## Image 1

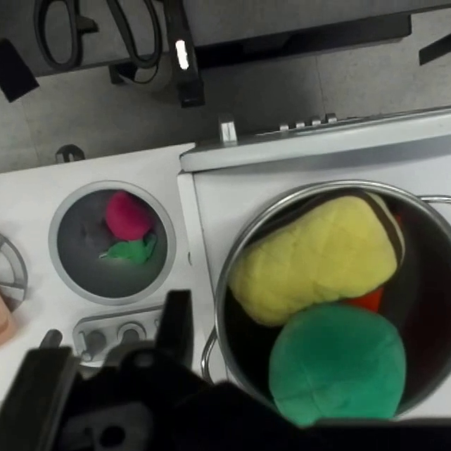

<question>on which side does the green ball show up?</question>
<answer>Right.</answer>
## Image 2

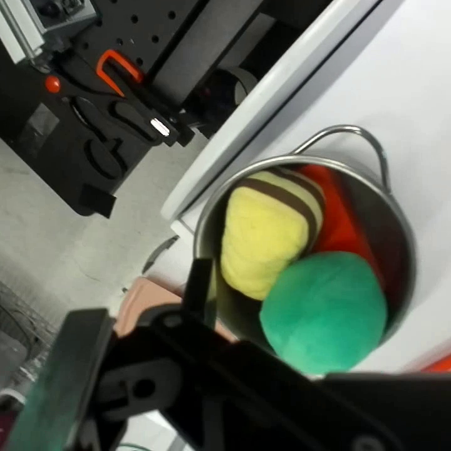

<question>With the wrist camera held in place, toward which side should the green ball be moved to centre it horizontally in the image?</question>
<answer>Left.</answer>
